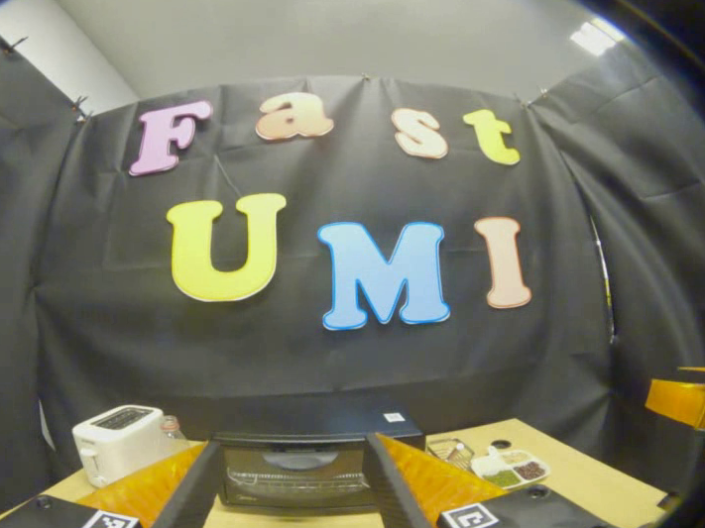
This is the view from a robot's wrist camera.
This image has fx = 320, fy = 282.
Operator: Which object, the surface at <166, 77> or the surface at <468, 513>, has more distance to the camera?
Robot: the surface at <166, 77>
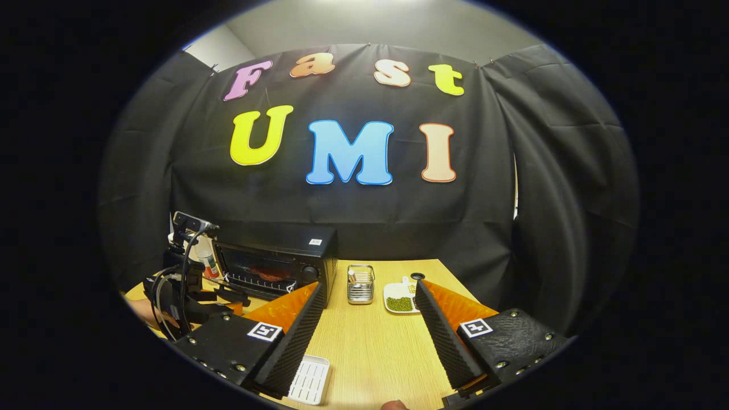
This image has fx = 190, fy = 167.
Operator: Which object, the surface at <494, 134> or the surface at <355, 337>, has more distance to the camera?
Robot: the surface at <494, 134>
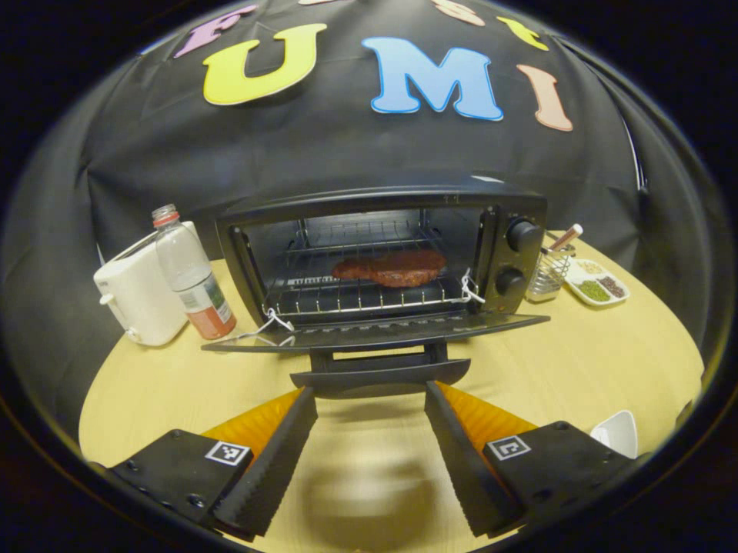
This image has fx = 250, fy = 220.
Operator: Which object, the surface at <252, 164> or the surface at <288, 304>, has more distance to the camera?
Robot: the surface at <252, 164>
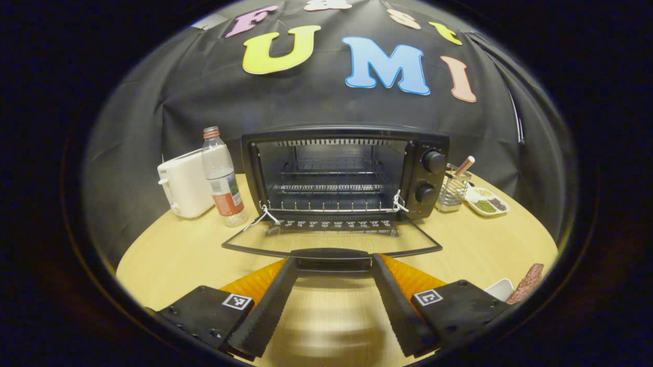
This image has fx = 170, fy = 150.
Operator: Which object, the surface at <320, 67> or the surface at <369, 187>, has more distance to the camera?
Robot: the surface at <320, 67>
